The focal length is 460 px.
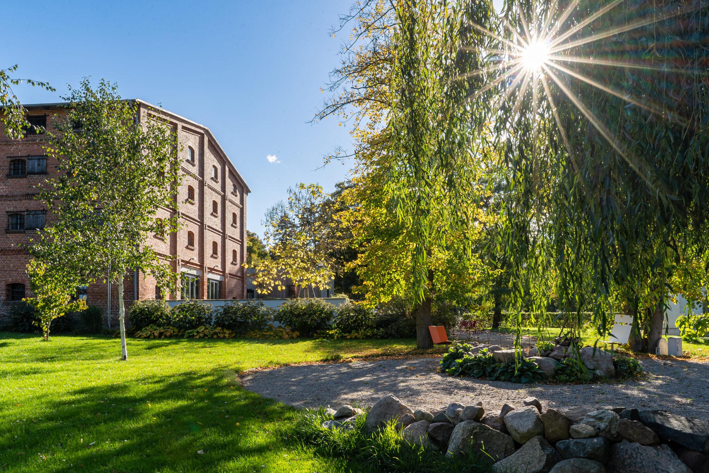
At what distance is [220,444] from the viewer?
4798mm

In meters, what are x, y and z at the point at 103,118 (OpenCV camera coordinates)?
(-6.39, -3.00, 11.70)

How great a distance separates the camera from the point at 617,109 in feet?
9.52

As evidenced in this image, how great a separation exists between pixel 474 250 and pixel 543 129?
34.5 ft

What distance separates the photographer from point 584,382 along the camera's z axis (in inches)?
335

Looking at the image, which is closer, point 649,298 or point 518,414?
point 518,414

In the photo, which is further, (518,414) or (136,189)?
(136,189)

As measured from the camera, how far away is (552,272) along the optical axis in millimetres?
4035

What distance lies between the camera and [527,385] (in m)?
8.37

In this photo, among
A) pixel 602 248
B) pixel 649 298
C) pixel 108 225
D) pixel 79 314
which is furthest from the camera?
pixel 79 314

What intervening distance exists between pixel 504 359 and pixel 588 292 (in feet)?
21.7

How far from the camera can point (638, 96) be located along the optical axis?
2.87 meters

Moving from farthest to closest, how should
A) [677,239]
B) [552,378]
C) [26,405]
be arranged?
[552,378]
[26,405]
[677,239]

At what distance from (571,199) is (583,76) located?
0.88 meters

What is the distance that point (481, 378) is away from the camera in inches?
357

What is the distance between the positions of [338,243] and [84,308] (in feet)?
56.6

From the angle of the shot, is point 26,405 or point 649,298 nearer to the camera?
point 649,298

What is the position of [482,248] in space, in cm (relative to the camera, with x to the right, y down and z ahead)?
(137, 12, 486)

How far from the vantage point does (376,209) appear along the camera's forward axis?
13.0 m

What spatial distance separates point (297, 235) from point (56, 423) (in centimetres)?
1924

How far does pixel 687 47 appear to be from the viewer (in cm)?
279

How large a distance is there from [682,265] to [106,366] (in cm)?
1080

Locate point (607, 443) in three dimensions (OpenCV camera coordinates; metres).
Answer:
(2.09, 1.71, 3.75)
